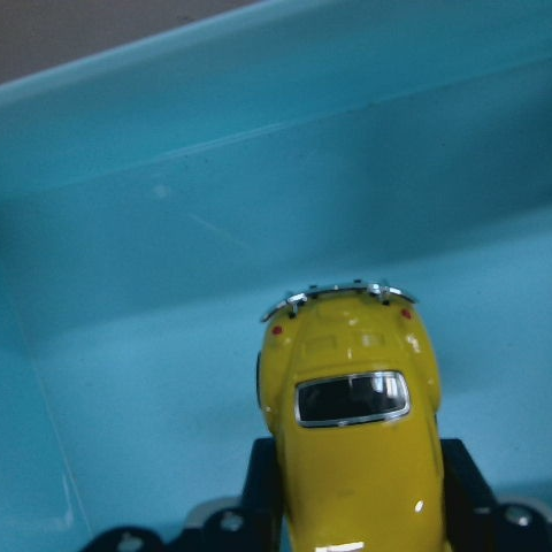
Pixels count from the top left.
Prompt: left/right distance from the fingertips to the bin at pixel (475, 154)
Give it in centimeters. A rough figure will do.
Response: Around 4 cm right.

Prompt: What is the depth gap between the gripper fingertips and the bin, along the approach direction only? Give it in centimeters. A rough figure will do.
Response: 4 cm more.

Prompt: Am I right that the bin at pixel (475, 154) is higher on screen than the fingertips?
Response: Yes.

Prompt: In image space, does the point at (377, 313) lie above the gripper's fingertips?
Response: Yes.

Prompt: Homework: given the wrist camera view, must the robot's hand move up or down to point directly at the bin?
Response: Should be up.

